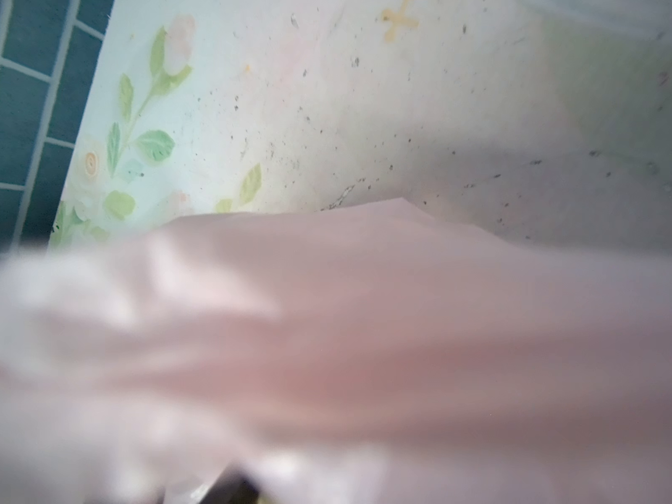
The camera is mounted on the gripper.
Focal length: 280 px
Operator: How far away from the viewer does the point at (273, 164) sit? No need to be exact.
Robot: Looks like 8 inches.
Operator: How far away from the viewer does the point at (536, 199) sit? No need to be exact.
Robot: Looks like 5 inches.
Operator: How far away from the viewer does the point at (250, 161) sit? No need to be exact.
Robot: Looks like 9 inches.
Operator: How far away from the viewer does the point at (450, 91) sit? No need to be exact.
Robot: Looks like 6 inches.
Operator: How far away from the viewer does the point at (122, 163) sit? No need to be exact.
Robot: Looks like 12 inches.
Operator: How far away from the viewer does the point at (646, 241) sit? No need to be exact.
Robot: Looks like 4 inches.
